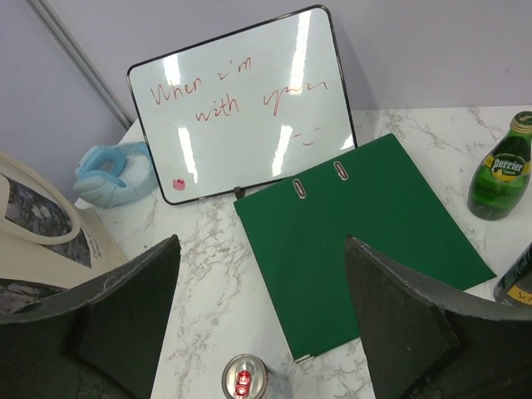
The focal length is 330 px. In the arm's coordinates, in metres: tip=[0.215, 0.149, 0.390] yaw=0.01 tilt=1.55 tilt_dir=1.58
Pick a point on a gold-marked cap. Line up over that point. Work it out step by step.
Gold-marked cap: at (521, 122)
Where the gripper would land: (342, 388)
Offset right in the picture ≈ 0.273 m
Offset up in the picture ≈ 0.241 m
Picture right, in the arm's axes = (cos(yaw), sin(yaw)) = (cos(0.01), sin(0.01)) = (1.000, 0.010)
Picture up, in the arm's axes = (-sin(yaw), cos(yaw)) = (-0.010, 1.000)
Move = offset right * picture right + offset up * picture up = 0.273 * (1.000, 0.010) + 0.241 * (-0.010, 1.000) = (0.271, 0.244) m
New position = tip + move = (0.215, 0.149) + (0.271, 0.244) = (0.486, 0.393) m
Distance to move = sqrt(0.271^2 + 0.244^2) = 0.365 m
Lined up to begin with (within 0.02 m)? 0.365 >= 0.02, so no
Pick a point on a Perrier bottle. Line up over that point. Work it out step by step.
Perrier bottle: at (499, 183)
Where the gripper would land: (342, 388)
Offset right in the picture ≈ 0.263 m
Offset up in the picture ≈ 0.222 m
Picture right, in the arm's axes = (cos(yaw), sin(yaw)) = (cos(0.01), sin(0.01)) = (1.000, 0.010)
Picture up, in the arm's axes = (-sin(yaw), cos(yaw)) = (-0.010, 1.000)
Move = offset right * picture right + offset up * picture up = 0.263 * (1.000, 0.010) + 0.222 * (-0.010, 1.000) = (0.261, 0.225) m
New position = tip + move = (0.215, 0.149) + (0.261, 0.225) = (0.476, 0.374) m
Distance to move = sqrt(0.261^2 + 0.225^2) = 0.345 m
Lined up to begin with (within 0.02 m)? 0.345 >= 0.02, so no
